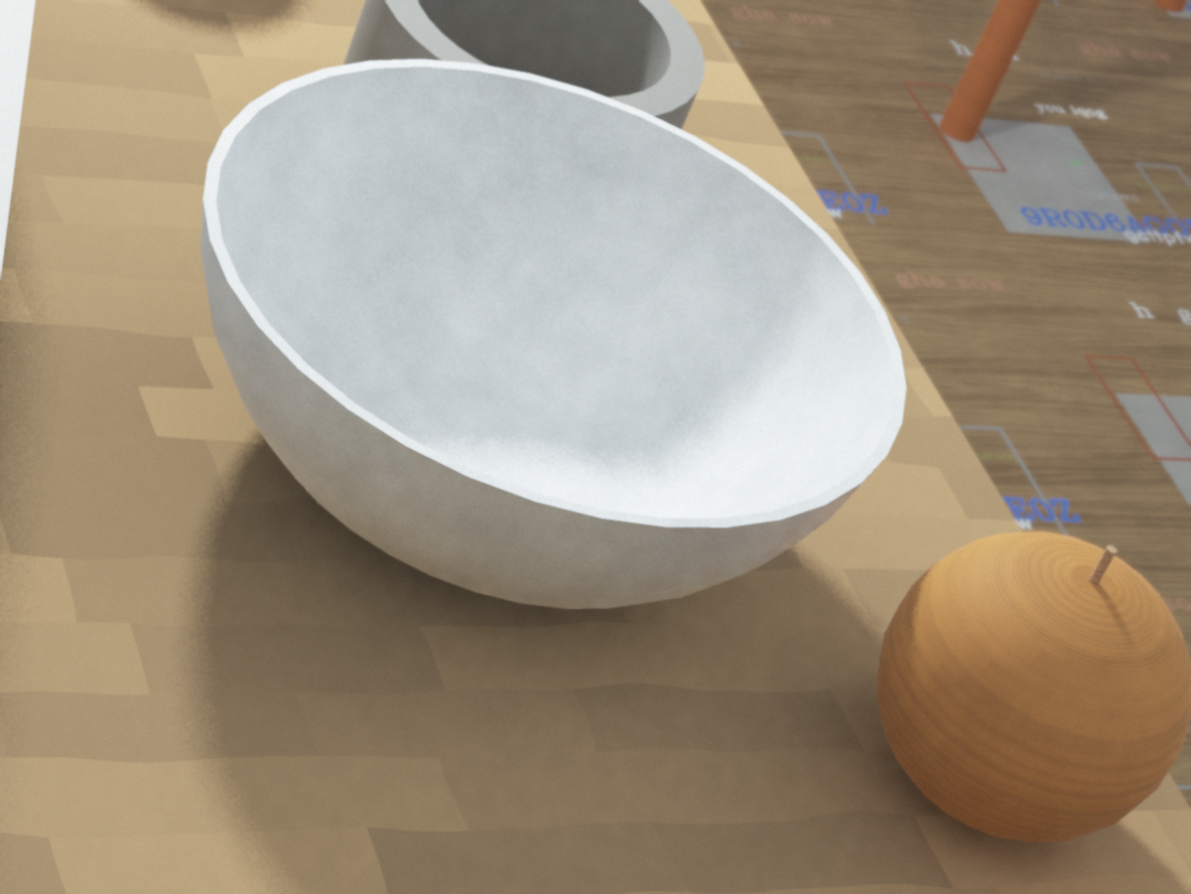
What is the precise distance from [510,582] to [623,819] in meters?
0.060

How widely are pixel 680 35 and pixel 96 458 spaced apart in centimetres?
24.1

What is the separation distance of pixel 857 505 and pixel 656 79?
144mm

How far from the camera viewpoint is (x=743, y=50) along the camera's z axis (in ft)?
7.935

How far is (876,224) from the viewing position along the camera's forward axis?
229.0cm

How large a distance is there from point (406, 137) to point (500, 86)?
0.028m

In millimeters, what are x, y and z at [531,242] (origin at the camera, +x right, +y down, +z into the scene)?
(-17, -54, 865)

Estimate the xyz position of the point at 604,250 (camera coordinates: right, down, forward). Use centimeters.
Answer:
(0.2, -5.2, 86.6)

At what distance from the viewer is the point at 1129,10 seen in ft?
8.816

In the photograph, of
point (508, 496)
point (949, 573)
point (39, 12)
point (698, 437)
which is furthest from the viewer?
point (39, 12)

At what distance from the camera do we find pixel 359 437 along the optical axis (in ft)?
2.370

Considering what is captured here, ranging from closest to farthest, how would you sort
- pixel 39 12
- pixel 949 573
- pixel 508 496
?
pixel 508 496
pixel 949 573
pixel 39 12

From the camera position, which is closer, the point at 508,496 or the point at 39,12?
the point at 508,496

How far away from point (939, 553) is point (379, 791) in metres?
0.203

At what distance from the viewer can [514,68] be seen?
0.971m

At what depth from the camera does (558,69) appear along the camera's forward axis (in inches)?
38.07

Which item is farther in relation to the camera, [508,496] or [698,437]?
[698,437]

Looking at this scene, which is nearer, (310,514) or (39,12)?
(310,514)

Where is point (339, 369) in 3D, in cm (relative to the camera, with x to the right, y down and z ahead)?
(-6.5, -2.0, 83.1)

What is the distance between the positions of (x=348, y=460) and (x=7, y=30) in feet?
0.395

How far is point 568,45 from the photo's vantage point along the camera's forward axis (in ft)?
3.156

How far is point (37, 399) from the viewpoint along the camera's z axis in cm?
79.2

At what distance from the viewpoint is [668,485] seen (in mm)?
837
